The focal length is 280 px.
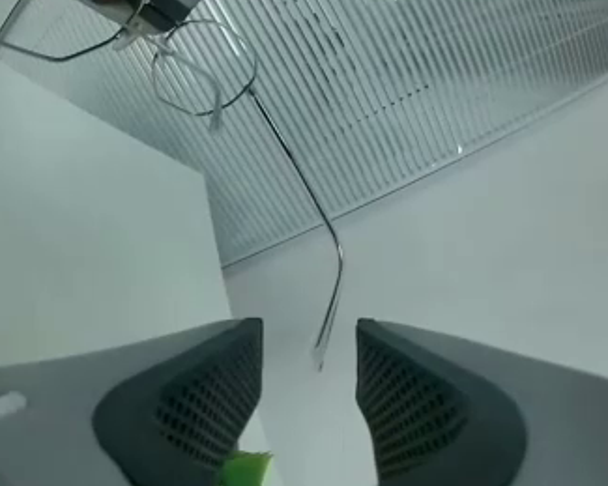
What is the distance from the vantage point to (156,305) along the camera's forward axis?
0.464 meters

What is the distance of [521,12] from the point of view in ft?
1.335

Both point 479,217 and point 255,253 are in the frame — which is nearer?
point 479,217

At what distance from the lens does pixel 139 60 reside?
0.538m

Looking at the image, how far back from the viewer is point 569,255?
454 millimetres

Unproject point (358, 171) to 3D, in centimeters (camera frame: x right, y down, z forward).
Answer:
(13.7, -17.8, 68.4)

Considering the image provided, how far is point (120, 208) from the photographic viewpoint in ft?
1.529

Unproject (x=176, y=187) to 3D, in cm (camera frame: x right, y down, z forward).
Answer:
(-29.8, -12.0, 62.0)

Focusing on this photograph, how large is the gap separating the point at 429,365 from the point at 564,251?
0.631m

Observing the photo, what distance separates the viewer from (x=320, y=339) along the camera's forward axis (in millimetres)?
645

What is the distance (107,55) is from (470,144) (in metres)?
0.957

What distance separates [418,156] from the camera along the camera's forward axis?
0.650 m

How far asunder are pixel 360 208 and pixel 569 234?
1.622ft

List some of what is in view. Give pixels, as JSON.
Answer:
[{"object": "glasses", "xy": [296, 178]}]

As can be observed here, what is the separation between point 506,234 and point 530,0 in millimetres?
553

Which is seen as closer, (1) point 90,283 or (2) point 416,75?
(1) point 90,283

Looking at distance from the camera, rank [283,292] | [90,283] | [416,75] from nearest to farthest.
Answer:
1. [90,283]
2. [416,75]
3. [283,292]

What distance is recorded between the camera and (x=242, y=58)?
536mm
